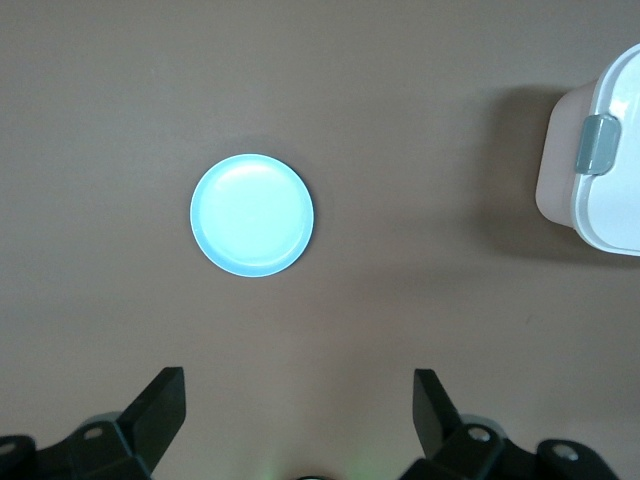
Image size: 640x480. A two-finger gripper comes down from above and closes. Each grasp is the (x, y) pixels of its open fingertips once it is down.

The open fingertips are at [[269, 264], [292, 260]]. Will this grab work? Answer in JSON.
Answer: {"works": false, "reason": "too_narrow"}

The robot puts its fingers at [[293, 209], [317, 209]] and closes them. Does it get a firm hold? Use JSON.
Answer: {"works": true}

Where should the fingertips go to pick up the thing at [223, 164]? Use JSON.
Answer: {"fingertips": [[274, 252], [287, 272]]}

